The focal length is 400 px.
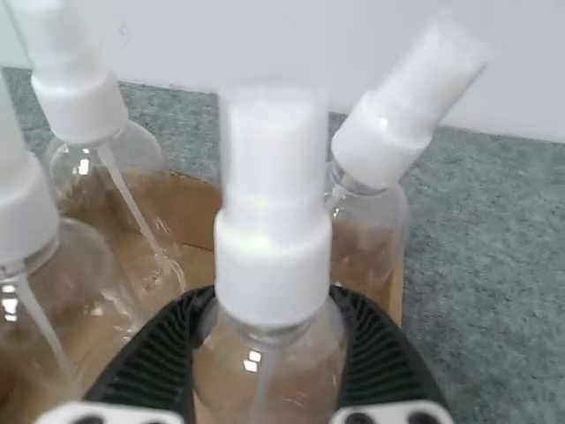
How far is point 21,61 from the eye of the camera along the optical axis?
0.331 m

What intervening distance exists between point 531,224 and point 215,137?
0.745 ft

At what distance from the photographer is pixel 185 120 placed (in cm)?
31.4

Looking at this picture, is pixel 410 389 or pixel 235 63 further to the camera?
pixel 235 63

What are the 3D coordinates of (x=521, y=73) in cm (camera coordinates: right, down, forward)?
(16.8, -10.1, 29.1)

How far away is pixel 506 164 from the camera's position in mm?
293

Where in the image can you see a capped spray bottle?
[269, 246]

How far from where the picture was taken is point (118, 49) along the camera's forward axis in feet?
1.031

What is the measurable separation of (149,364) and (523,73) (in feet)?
1.034

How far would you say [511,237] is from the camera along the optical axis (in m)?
0.250

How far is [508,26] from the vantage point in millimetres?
270

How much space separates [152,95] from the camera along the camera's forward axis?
1.082 ft

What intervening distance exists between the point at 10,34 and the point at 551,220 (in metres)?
0.422

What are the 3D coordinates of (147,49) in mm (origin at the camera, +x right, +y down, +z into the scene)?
(-111, -127, 312)

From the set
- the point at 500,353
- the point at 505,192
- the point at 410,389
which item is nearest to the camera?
the point at 410,389

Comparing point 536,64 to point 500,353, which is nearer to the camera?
point 500,353

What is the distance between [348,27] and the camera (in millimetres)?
284

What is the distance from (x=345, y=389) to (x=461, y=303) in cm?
15.3
